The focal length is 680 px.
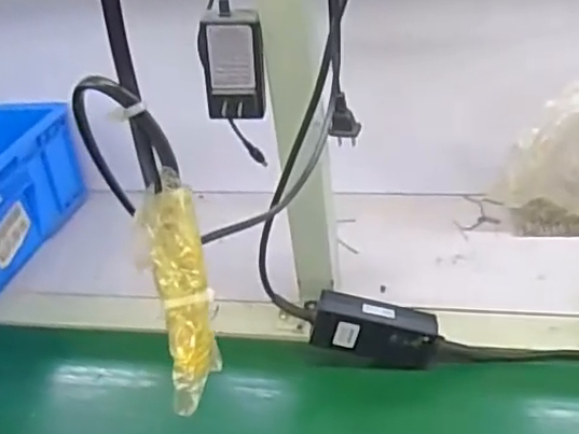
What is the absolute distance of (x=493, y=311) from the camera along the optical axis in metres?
0.71

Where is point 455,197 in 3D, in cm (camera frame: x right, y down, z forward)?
(22.5, -2.6, 91.8)

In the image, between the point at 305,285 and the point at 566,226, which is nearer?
the point at 305,285

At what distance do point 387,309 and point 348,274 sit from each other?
132 millimetres

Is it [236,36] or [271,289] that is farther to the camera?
[271,289]

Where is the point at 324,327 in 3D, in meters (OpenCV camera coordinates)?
(0.033, 0.105, 0.645)

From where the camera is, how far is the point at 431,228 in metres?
0.85

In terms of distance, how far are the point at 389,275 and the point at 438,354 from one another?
5.57 inches

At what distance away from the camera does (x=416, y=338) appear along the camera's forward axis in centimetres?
63.8

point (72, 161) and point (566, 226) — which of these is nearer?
point (566, 226)

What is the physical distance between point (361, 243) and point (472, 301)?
0.15 m

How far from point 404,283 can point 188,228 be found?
1.875 feet

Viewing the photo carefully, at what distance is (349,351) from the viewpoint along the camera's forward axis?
65.8 centimetres

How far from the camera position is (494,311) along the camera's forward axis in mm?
715

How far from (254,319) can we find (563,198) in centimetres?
37.3

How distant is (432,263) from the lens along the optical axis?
0.79 metres

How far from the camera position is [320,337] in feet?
2.13

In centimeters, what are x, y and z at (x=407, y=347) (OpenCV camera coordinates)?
(11.1, 12.3, 64.2)

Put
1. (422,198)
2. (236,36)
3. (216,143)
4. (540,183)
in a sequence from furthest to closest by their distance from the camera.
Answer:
1. (216,143)
2. (422,198)
3. (540,183)
4. (236,36)

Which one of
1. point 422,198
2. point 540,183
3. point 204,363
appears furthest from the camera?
point 422,198

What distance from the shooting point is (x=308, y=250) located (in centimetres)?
65.9

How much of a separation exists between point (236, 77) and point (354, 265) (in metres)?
0.31

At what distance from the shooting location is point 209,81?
56.2 centimetres
